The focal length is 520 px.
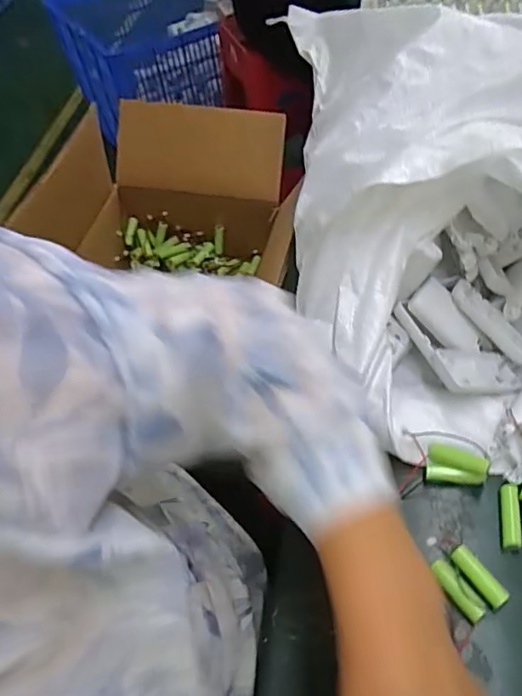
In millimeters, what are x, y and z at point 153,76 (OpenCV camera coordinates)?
(-285, -817, 1872)

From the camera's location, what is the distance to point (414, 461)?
15.89 inches

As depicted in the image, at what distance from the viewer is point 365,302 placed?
16.81 inches

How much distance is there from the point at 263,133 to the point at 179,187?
169 mm

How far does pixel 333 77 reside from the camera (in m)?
0.678

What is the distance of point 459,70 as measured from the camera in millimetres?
561

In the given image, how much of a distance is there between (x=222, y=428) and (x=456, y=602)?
0.694ft

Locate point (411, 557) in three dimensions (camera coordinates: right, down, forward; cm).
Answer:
(7.8, 10.9, 24.2)

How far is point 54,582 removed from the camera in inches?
8.37

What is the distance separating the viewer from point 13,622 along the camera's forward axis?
0.650 feet

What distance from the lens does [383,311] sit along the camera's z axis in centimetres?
42.5

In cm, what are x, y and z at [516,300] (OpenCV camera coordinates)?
(25.6, -4.4, 47.9)

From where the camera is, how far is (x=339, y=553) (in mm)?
250

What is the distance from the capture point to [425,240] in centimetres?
42.8

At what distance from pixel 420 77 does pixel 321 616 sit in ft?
1.766
